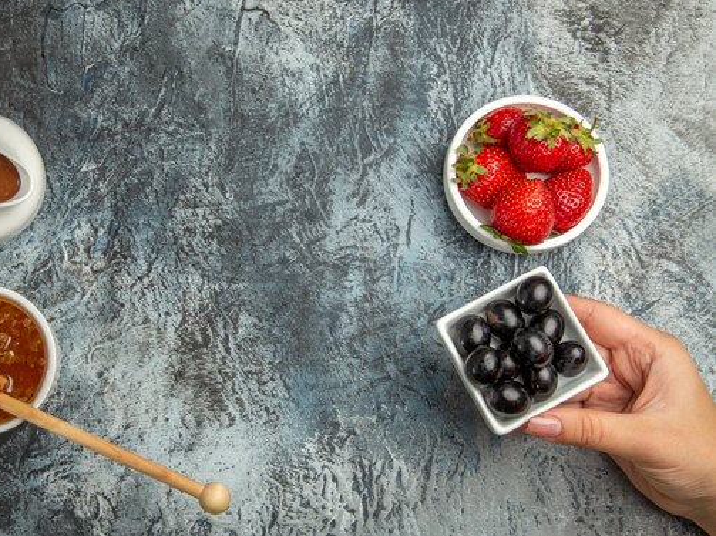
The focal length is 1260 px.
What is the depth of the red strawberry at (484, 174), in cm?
66.4
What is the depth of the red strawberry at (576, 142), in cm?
65.5
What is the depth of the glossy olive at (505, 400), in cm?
60.5
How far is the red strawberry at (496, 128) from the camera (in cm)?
67.3
